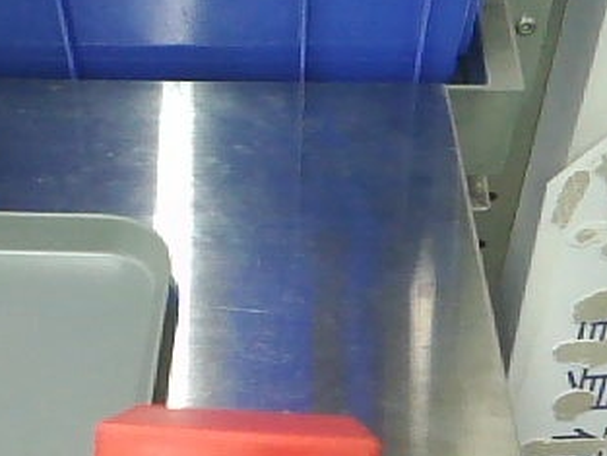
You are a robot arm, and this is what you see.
Depth estimate for point (101, 0), please. Reply in plain English.
The z-distance from the camera to point (101, 0) is 54.0 centimeters.
whether point (586, 129) is farther from the viewer than point (363, 354)
Reply YES or NO.
YES.
Tell me the distance between point (353, 385) and point (433, 354). Reply in plain English.
As the crow flies, point (353, 385) to point (433, 354) is 3.8 centimeters.
Give the depth of point (520, 282) relative to the camera. Reply in plain English.
The range from the camera to point (520, 282) is 91.5 centimeters.
What depth does the camera see point (433, 354) at? Reply in plain English.
Relative to the camera, point (433, 354) sits at a depth of 39.9 centimeters.
